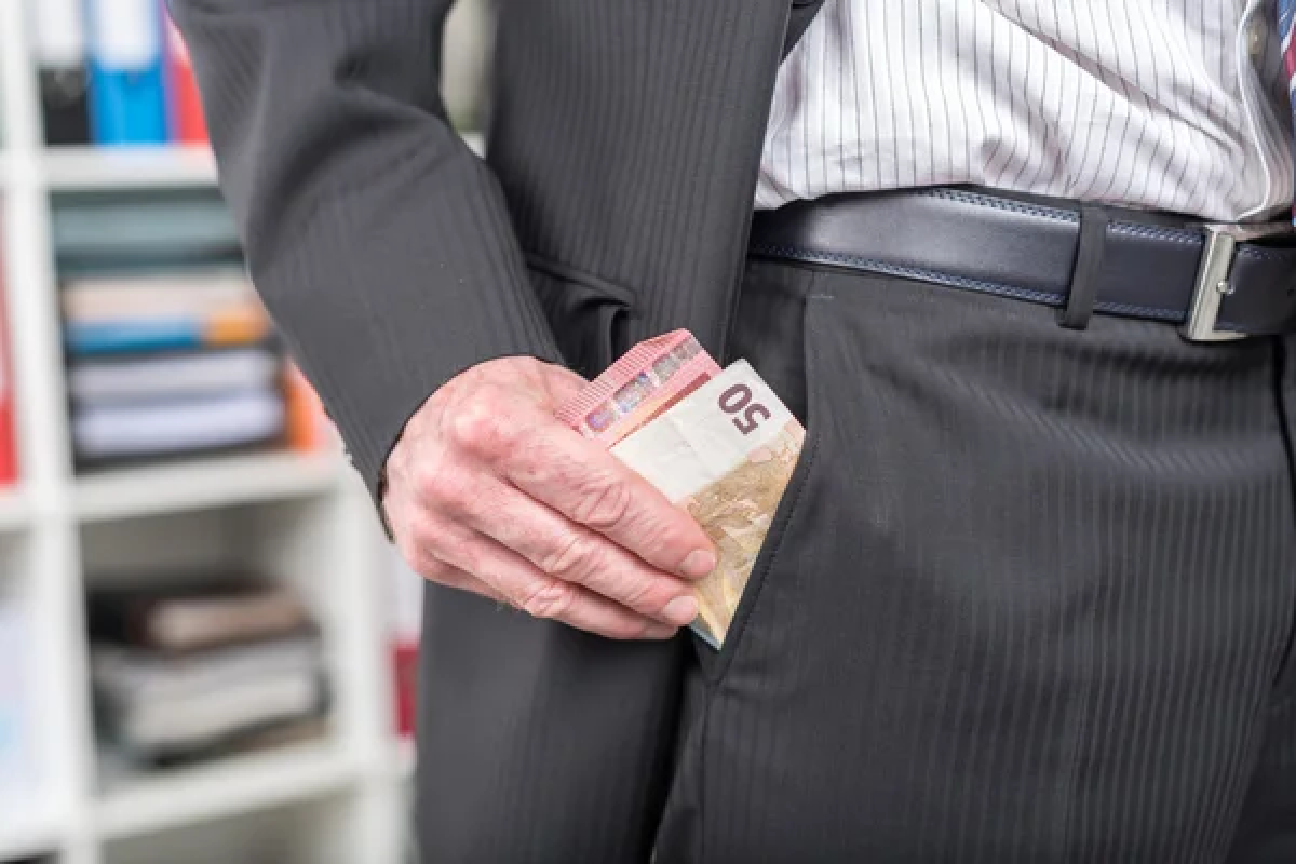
<question>From end to end, how long is the belt loop? No need to be exact. Say it as you would aloud.</question>
<answer>Two inches.</answer>
